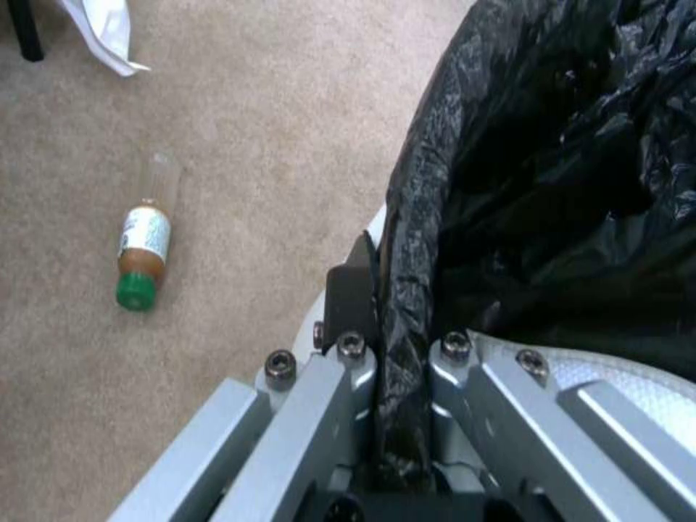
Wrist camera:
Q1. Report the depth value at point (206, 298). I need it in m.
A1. ~0.465 metres

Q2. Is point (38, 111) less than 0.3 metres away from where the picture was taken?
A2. no

